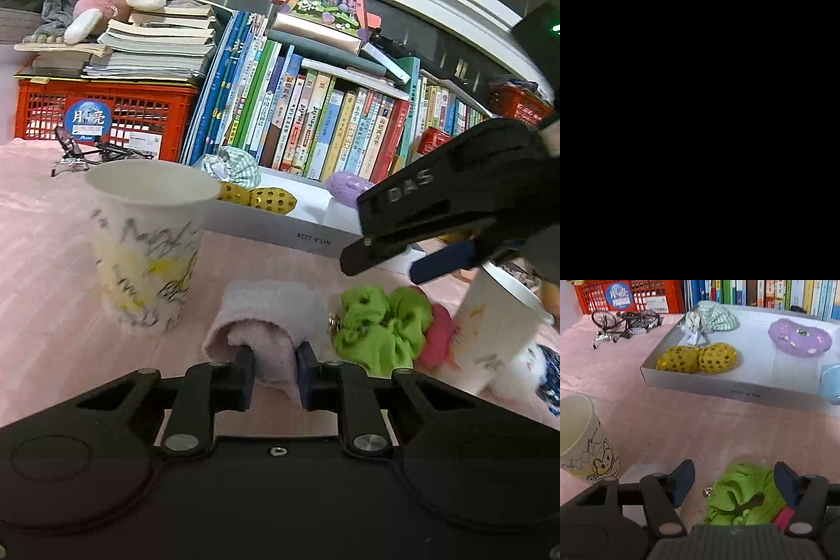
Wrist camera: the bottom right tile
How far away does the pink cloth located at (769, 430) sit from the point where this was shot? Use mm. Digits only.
249

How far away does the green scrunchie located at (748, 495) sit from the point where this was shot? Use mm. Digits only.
179

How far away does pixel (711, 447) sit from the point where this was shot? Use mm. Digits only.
248

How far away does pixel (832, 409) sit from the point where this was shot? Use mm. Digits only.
235

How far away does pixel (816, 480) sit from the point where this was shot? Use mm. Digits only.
83

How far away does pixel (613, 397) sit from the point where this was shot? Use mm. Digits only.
325

